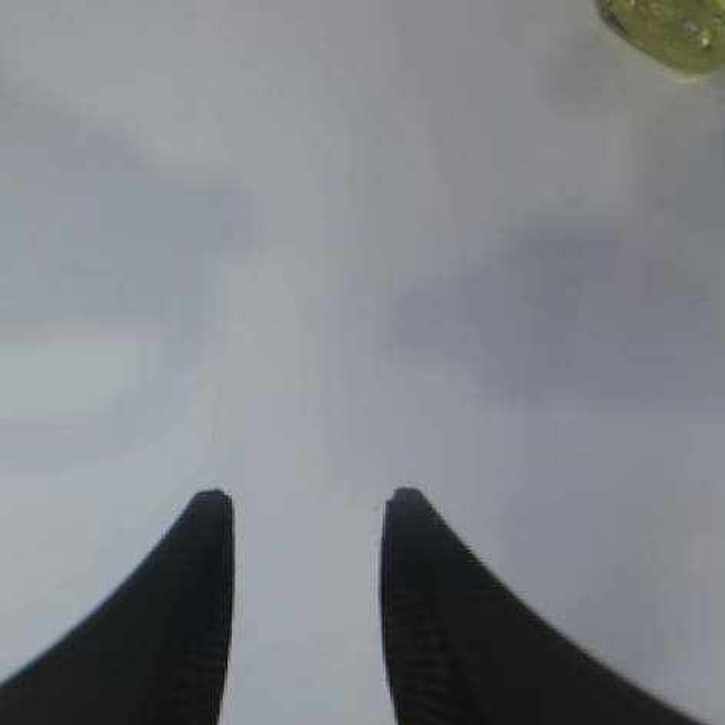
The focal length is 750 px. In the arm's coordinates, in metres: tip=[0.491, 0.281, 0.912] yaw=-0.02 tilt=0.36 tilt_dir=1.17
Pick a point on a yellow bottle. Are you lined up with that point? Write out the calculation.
Yellow bottle: at (696, 37)
Spot straight below the gripper: (245, 417)
Error right in the image ≈ 0.159 m
Error up in the image ≈ 0.136 m
Image right, in the arm's axes = (cos(yaw), sin(yaw)) = (cos(-0.02), sin(-0.02)) = (1.000, -0.020)
Image up, in the arm's axes = (-sin(yaw), cos(yaw)) = (0.020, 1.000)
Move = error right * image right + error up * image up = 0.159 * (1.000, -0.020) + 0.136 * (0.020, 1.000) = (0.162, 0.133) m
Goal = tip + move = (0.491, 0.281) + (0.162, 0.133) = (0.653, 0.414) m
Distance to move = sqrt(0.162^2 + 0.133^2) = 0.210 m
Lined up (within 0.02 m)? 0.210 >= 0.02, so no
